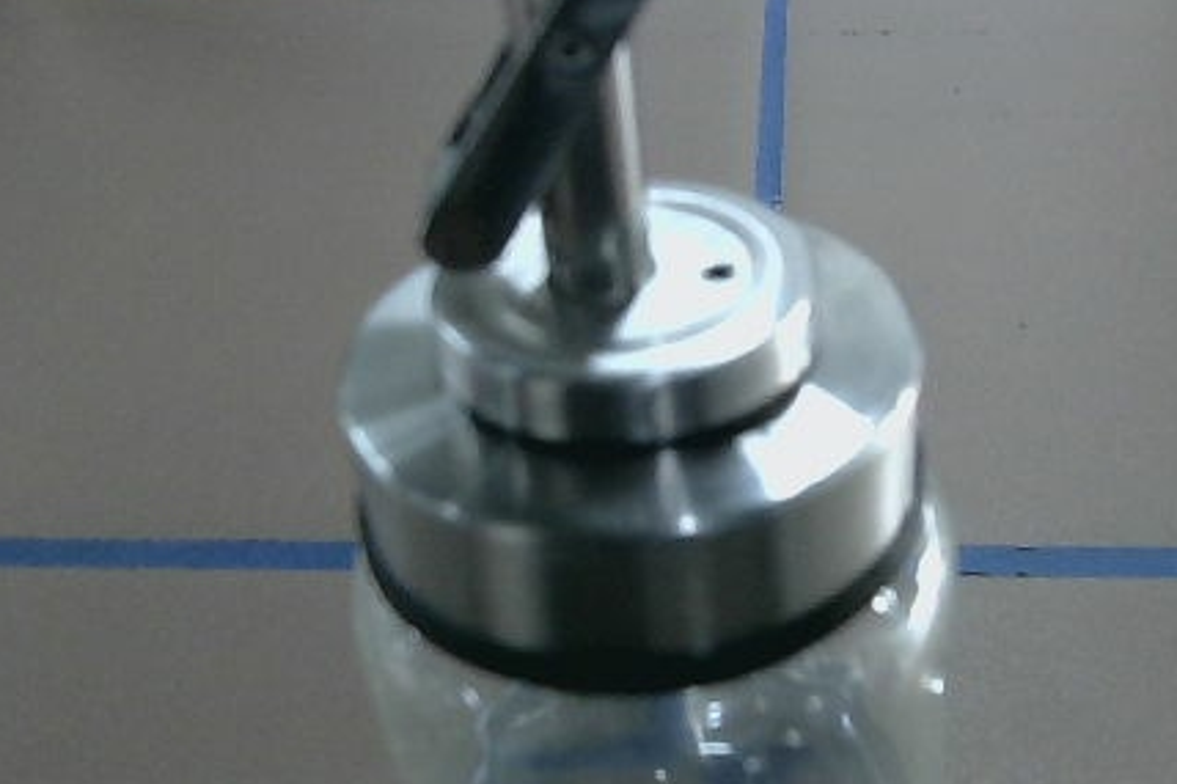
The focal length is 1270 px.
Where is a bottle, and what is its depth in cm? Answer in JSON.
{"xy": [655, 573], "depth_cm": 9.7}
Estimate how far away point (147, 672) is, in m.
0.295
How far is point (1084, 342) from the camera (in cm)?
38.6
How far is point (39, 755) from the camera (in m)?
0.278
